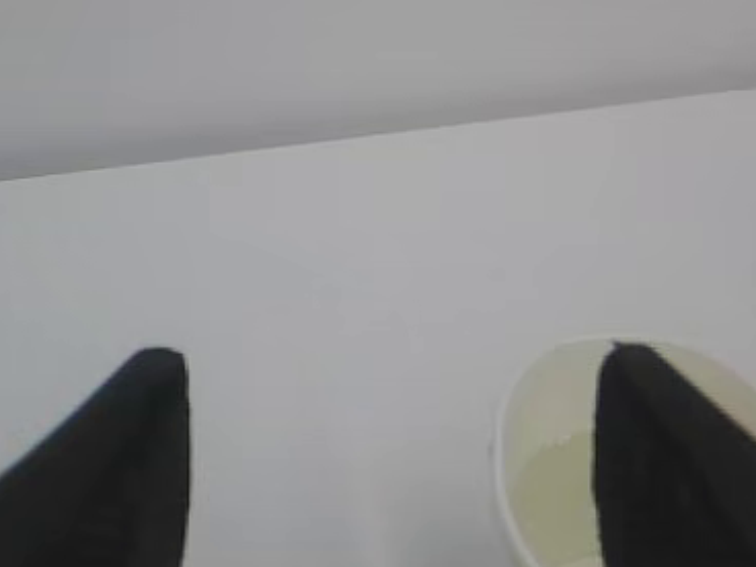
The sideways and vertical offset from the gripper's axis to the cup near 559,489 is 4.0 cm right and 8.5 cm down.
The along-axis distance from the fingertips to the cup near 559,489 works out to 9.2 cm.
